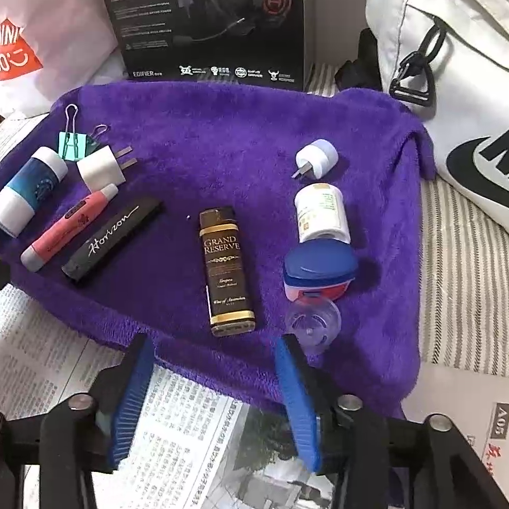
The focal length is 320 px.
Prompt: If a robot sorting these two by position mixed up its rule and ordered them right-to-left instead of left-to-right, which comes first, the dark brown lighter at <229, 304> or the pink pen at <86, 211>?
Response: the dark brown lighter

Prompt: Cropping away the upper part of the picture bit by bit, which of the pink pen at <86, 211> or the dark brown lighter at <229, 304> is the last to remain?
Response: the dark brown lighter

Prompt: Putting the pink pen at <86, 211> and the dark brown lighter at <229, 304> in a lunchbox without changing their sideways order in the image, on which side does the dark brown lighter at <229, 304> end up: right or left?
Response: right

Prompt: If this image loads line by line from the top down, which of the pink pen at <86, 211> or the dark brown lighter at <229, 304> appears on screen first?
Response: the pink pen

